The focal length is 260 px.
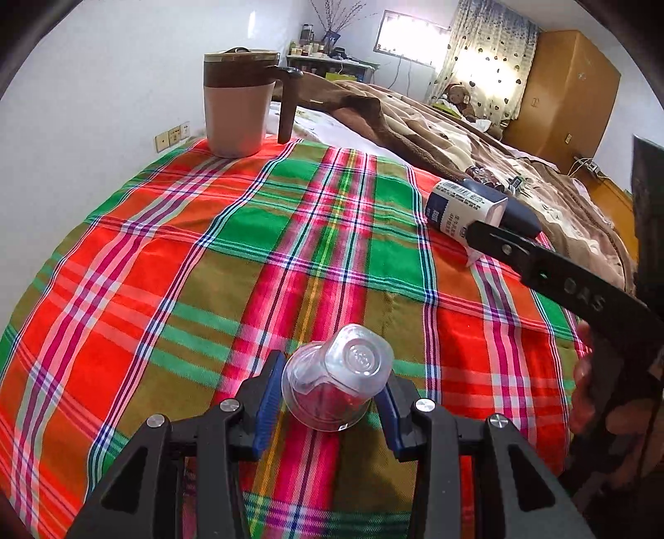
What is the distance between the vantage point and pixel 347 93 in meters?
0.607

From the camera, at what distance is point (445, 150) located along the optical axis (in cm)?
64.5

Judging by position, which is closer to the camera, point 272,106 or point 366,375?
point 366,375

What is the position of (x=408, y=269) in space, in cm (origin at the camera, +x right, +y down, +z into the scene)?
(5.7, -1.6, 17.7)

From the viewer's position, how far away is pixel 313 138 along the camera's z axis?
44.6cm

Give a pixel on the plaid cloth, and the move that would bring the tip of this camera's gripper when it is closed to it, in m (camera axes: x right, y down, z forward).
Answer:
(249,257), offset (-0.051, -0.056, 0.028)

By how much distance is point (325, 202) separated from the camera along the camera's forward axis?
215mm

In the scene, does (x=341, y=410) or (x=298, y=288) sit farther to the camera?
(x=298, y=288)

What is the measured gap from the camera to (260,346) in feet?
0.406

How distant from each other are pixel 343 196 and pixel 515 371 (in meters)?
0.206

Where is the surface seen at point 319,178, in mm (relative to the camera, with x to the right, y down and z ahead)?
(-10, -114, 240)

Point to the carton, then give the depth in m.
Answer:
[465, 211], 0.177 m

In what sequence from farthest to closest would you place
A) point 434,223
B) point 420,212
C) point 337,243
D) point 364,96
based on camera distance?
point 364,96
point 420,212
point 434,223
point 337,243

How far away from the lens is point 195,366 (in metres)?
0.110

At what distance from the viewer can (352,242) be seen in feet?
0.605

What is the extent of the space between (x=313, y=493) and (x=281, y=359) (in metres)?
0.063

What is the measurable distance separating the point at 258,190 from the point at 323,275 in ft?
0.371

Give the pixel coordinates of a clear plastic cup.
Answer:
[338,387]

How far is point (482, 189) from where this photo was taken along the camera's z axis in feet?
0.858

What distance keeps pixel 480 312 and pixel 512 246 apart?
68 millimetres
